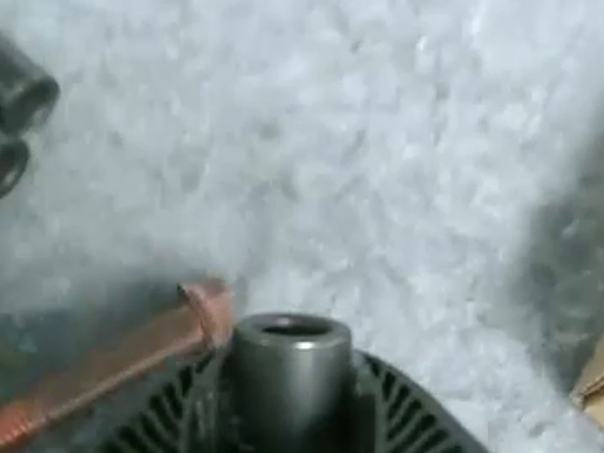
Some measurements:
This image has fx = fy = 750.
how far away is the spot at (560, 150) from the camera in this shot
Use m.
The spot at (560, 150) sits about 0.203 meters away.
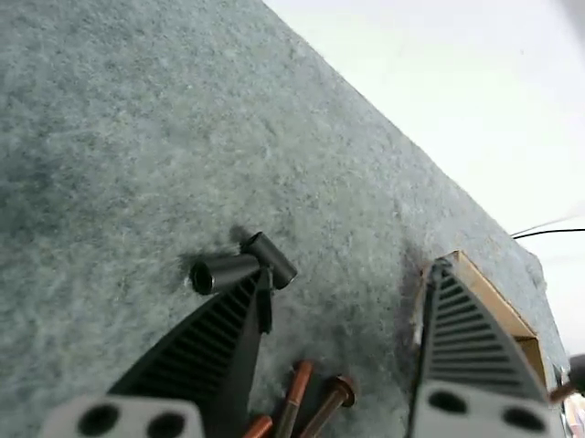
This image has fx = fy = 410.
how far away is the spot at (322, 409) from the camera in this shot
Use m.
The spot at (322, 409) sits about 0.223 meters away.
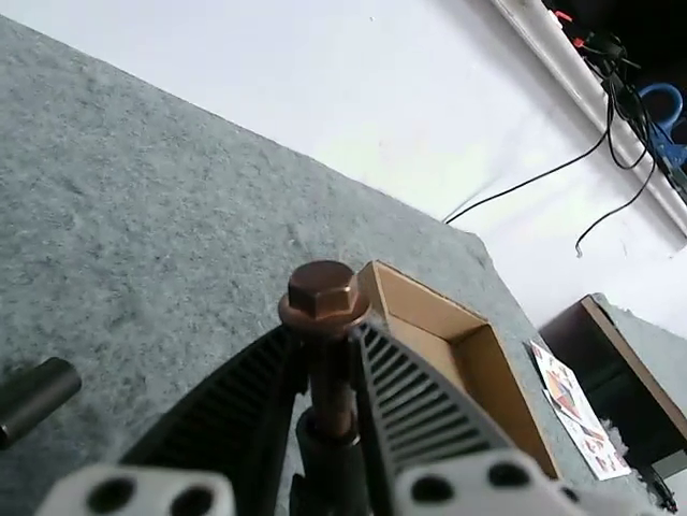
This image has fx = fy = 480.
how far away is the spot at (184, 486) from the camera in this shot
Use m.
The spot at (184, 486) sits about 0.074 meters away.
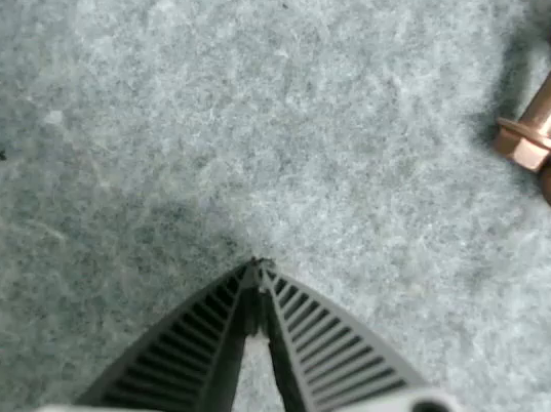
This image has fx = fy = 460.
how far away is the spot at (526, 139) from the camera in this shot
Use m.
The spot at (526, 139) sits about 0.128 meters away.
